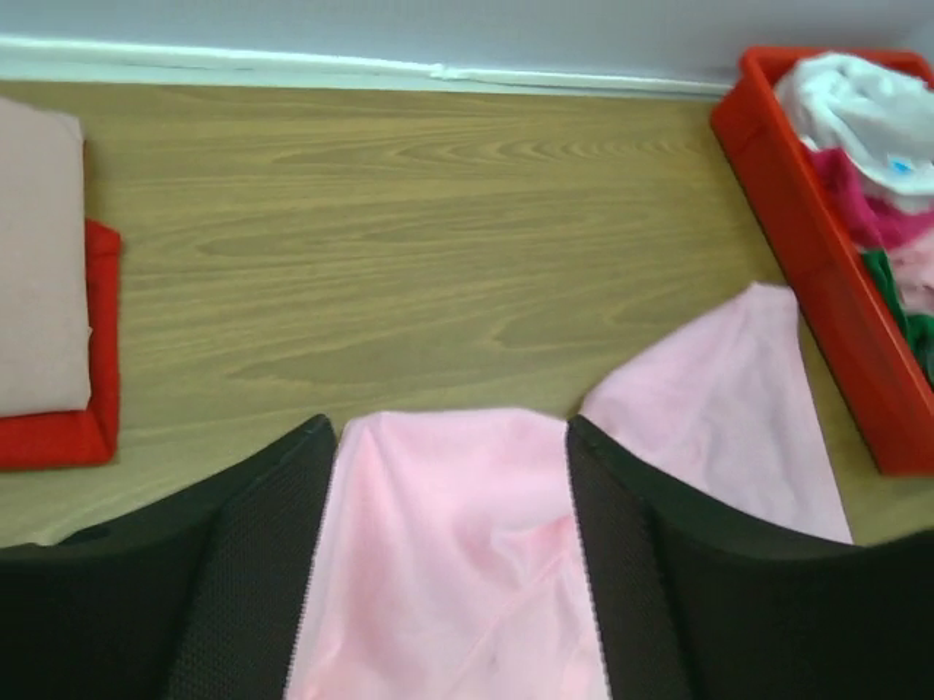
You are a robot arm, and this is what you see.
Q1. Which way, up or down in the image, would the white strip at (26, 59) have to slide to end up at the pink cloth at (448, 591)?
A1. down

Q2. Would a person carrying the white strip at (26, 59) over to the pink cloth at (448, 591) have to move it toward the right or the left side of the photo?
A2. right

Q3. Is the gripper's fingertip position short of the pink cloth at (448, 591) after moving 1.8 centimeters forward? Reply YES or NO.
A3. YES

